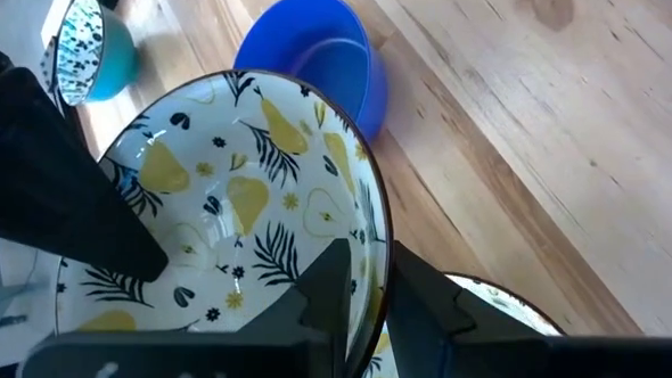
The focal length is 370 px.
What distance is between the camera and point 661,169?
15.8 cm

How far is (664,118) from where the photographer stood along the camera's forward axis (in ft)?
0.521

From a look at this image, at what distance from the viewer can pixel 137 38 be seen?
0.440 m

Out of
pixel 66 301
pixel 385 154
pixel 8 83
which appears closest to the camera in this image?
pixel 8 83

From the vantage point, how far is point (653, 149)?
0.526 ft

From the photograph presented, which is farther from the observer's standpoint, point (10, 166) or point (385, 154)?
point (385, 154)

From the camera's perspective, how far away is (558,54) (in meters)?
0.184

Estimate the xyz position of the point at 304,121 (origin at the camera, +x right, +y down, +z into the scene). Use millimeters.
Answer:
(-10, -21, 115)

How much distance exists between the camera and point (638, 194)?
0.163 m

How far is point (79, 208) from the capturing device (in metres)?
0.118

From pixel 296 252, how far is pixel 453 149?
0.411ft

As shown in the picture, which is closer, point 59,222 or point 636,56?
point 59,222

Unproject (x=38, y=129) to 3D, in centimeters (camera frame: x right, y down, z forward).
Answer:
(-9.0, -1.8, 11.1)

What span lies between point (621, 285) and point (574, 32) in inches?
4.82

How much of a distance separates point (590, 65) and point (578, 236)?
8.2 cm

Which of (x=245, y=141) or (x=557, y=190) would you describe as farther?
(x=557, y=190)

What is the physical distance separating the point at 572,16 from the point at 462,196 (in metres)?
0.104

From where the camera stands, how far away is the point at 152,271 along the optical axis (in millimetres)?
136

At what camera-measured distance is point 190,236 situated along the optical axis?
142 millimetres

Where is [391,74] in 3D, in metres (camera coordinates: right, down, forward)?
(0.036, -0.074, 0.240)

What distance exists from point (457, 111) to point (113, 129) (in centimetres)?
43.4

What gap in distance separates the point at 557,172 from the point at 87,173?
20.1cm

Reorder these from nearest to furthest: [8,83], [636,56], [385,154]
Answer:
[8,83] < [636,56] < [385,154]
